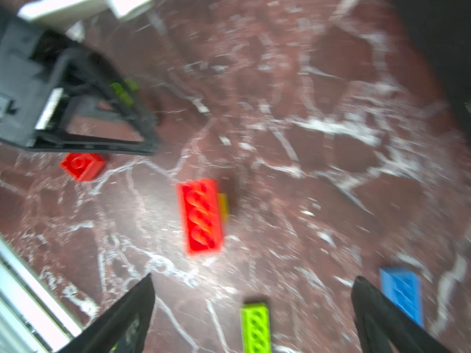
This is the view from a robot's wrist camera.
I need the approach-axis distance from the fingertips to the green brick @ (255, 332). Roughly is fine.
8 cm.
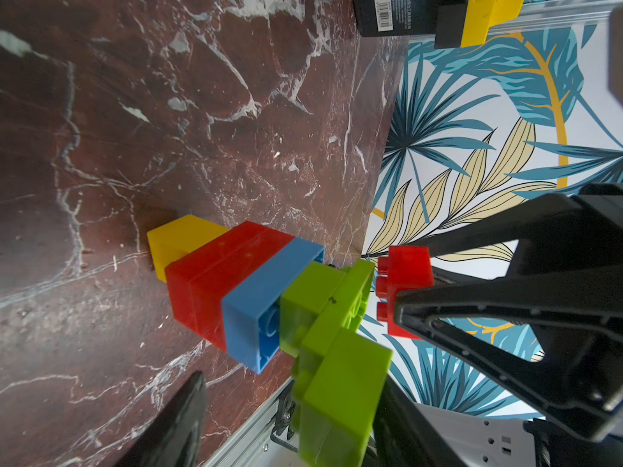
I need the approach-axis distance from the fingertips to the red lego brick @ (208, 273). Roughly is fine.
4 cm.
